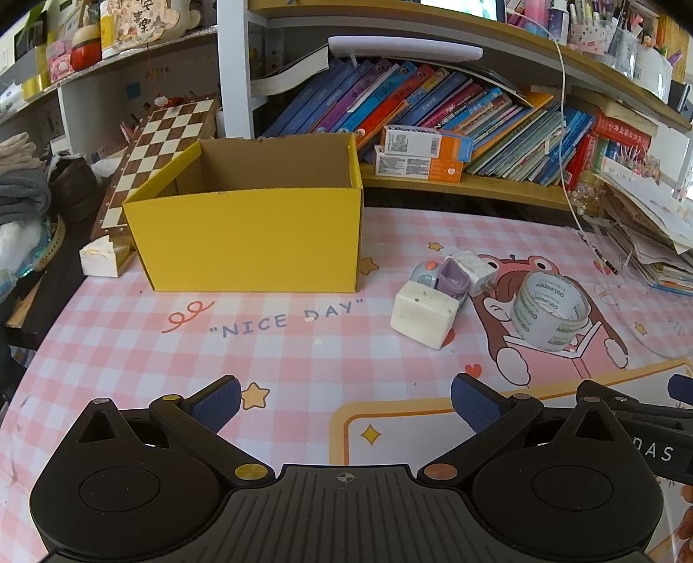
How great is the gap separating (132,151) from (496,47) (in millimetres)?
659

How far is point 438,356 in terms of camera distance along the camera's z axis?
0.930ft

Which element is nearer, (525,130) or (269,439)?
(269,439)

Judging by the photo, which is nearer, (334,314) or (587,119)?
(334,314)

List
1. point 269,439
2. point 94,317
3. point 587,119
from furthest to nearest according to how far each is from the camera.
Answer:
point 587,119 > point 94,317 > point 269,439

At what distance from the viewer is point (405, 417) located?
238 mm

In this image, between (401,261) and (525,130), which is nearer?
(401,261)

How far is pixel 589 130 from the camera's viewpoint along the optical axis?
459 mm

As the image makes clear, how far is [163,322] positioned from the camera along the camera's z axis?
0.984 feet

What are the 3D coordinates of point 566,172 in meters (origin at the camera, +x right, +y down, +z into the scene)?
(0.465, -0.270, 0.533)

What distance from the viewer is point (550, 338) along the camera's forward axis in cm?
27.7

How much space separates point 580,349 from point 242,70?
1.806 feet

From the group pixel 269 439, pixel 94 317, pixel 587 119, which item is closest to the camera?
pixel 269 439

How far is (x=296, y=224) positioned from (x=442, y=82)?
0.385 m

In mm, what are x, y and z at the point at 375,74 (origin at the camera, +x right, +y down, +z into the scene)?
(45, -363, 431)

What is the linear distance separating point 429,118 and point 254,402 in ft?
1.655

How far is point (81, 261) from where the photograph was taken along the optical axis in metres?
0.343

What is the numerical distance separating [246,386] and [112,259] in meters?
0.272

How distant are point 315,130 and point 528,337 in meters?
0.452

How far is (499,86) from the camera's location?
420 mm

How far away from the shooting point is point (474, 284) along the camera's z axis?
0.331 m

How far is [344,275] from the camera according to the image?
32.6cm

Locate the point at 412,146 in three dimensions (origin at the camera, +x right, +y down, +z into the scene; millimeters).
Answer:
(101, -239, 459)
